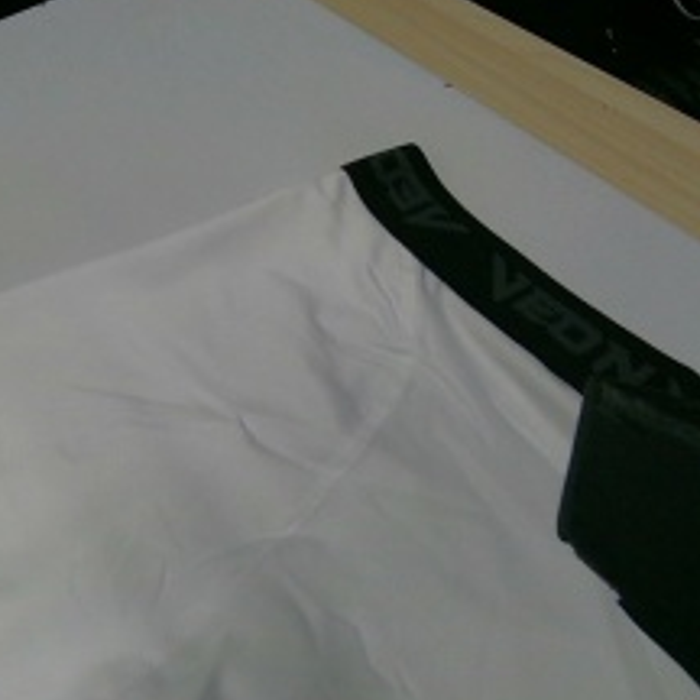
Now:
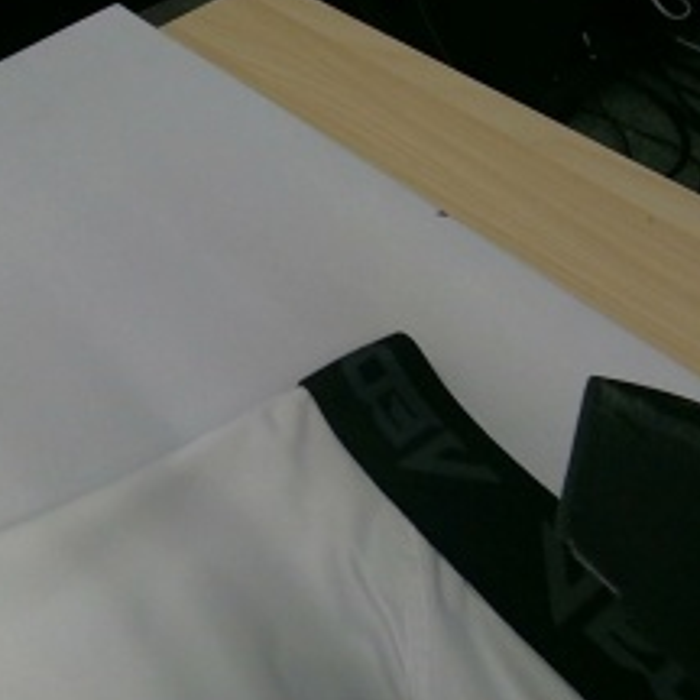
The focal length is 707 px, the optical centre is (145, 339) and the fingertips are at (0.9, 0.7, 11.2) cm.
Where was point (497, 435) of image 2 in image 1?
[471, 210]
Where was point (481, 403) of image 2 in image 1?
[463, 194]
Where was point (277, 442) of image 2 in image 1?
[323, 201]
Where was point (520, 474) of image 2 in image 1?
[484, 231]
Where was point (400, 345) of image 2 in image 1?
[411, 151]
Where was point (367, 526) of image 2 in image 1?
[380, 252]
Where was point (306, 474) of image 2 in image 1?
[341, 222]
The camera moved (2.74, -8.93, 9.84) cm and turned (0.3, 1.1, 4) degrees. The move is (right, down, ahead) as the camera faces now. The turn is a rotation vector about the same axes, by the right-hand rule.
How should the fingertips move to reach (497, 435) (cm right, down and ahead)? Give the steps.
In image 1: (471, 210)
Lens distortion: small
Without the rotation = (471, 210) rotated by (-0.3, -1.1, -4) degrees = (445, 193)
Shift in y = 193 - 435 = -242 px
Pixels from centre = 193 - 339 = -146 px
Depth = (focal length · move down - pixels from centre · move ahead) / shift = (707 · (-8.93) - (-146) · 9.84) / (-242) = (-6313.51 - (-1436.64)) / (-242) = -4876.87 / (-242) = 20.2 cm
Right of the camera = (x - centre x) · depth / focal length = (497 - 145) · 20.2 / 707 = 10.1 cm
Down from the camera = (y - centre y) · depth / focal length = (435 - 339) · 20.2 / 707 = 2.7 cm
From the fingertips = (right, down, depth) - fingertips = (10.1, 2.7, 20.2) - (0.9, 0.7, 11.2) = (9.2, 2.0, 9.0) cm
Would the fingertips close on that exact spot? no
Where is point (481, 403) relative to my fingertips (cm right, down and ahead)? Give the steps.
In image 1: (463, 194)
Lens distortion: small
Without the rotation = (463, 194) rotated by (-0.3, -1.1, -4) degrees = (436, 178)
Shift in y = 178 - 403 = -225 px
Pixels from centre = 178 - 339 = -161 px
Depth = (focal length · move down - pixels from centre · move ahead) / shift = (707 · (-8.93) - (-161) · 9.84) / (-225) = (-6313.51 - (-1584.24)) / (-225) = -4729.27 / (-225) = 21.0 cm
Right of the camera = (x - centre x) · depth / focal length = (481 - 145) · 21.0 / 707 = 10.0 cm
Down from the camera = (y - centre y) · depth / focal length = (403 - 339) · 21.0 / 707 = 1.9 cm
From the fingertips = (right, down, depth) - fingertips = (10.0, 1.9, 21.0) - (0.9, 0.7, 11.2) = (9.1, 1.2, 9.8) cm
Would the fingertips close on that exact spot? no
